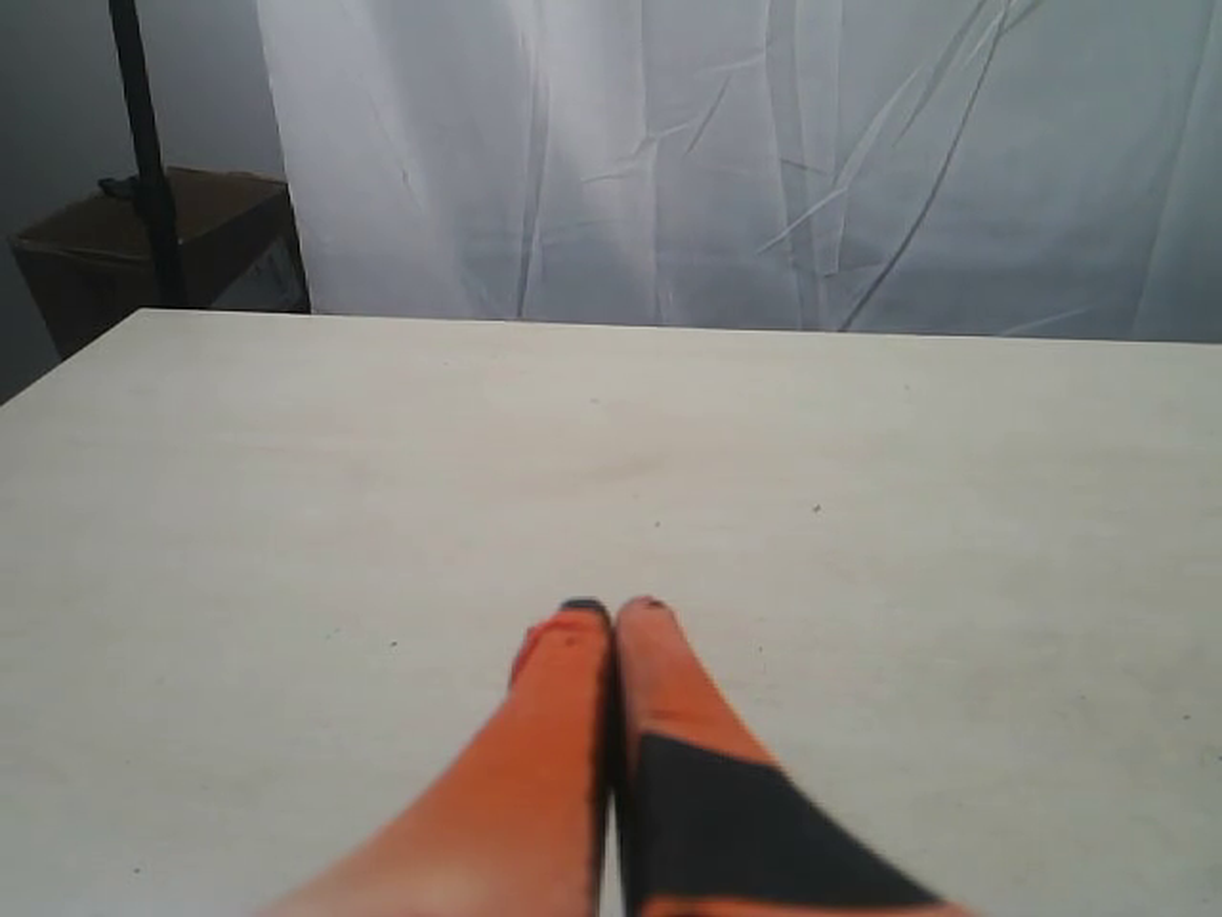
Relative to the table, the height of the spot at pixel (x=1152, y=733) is zero inches.
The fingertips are eight inches off the table.
